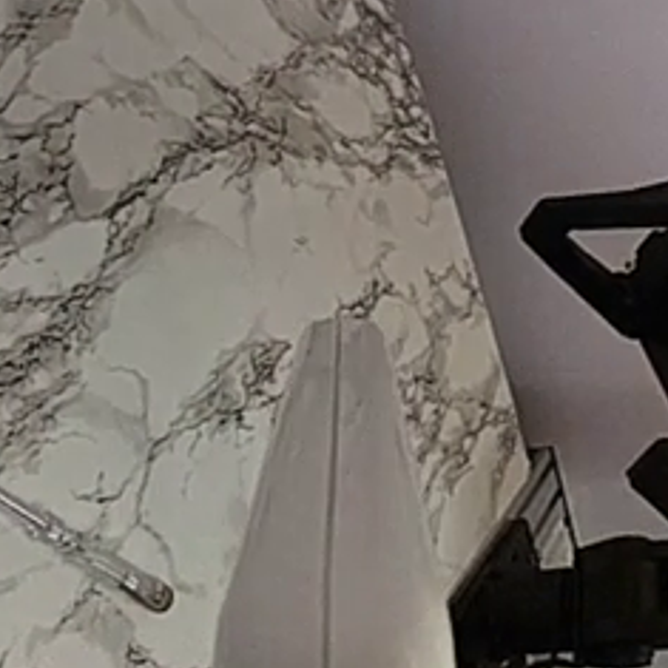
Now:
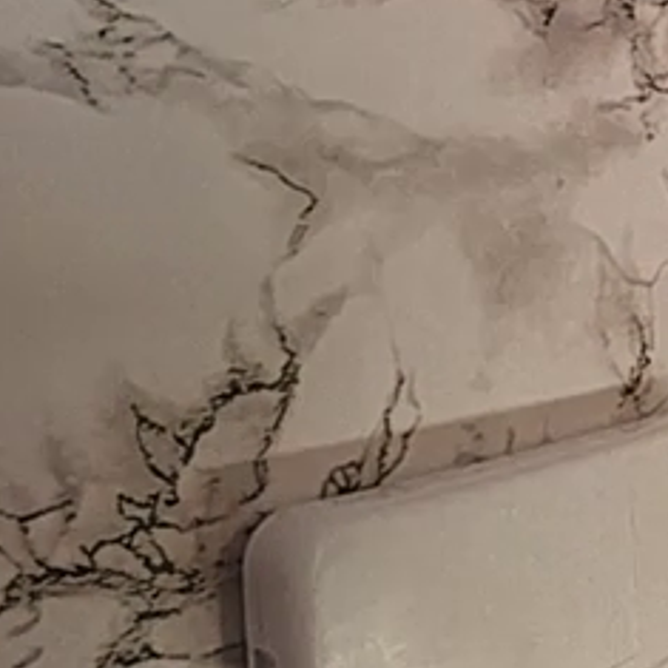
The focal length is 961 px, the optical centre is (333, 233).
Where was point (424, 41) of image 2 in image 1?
out of view
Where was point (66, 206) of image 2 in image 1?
out of view
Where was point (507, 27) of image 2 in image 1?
out of view
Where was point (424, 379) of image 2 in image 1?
out of view
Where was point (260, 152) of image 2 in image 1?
out of view
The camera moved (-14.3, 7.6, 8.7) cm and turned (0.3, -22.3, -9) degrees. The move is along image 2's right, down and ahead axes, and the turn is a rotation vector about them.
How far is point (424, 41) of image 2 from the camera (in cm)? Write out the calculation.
Same point in image 1: out of view, so can't triangulate
Estimated depth ≈ 18.2 cm
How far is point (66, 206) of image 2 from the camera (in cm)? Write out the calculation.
Same point in image 1: out of view, so can't triangulate
Estimated depth ≈ 13.3 cm
